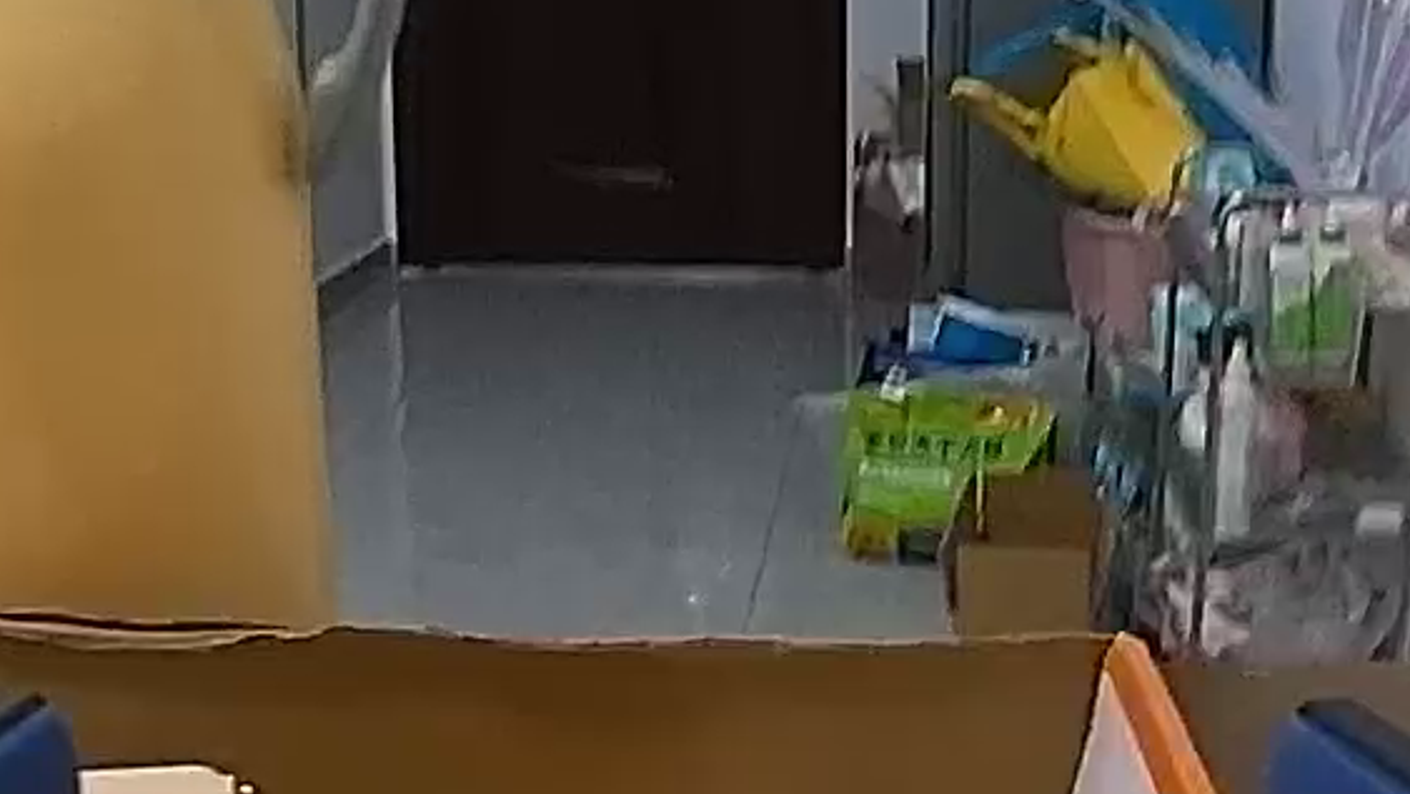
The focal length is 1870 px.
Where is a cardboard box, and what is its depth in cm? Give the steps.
Position in the image: (1028, 542)
Endpoints: (945, 552), (1100, 552)
Size in the image = 1100 − 945 = 155 px
Physical size ≈ 17.9 cm
Distance from the camera = focal length × physical size / size in the image = 1870 × 17.9 / 155 = 216.0 cm
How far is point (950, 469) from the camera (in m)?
2.647
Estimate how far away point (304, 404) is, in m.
0.494
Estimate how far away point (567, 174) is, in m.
4.762
